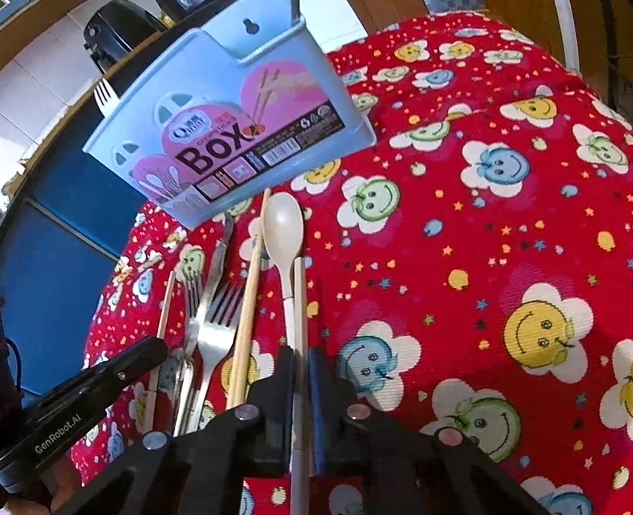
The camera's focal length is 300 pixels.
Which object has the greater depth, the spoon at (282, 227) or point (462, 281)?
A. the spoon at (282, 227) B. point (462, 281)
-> A
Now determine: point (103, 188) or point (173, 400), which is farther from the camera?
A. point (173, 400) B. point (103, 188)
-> B
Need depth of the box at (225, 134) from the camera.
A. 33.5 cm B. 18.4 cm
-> B
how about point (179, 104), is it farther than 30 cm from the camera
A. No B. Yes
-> A
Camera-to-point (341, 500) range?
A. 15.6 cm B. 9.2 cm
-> B
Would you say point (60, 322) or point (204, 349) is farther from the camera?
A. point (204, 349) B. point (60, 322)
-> B
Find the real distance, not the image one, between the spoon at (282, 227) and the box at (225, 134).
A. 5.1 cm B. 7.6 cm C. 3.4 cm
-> B
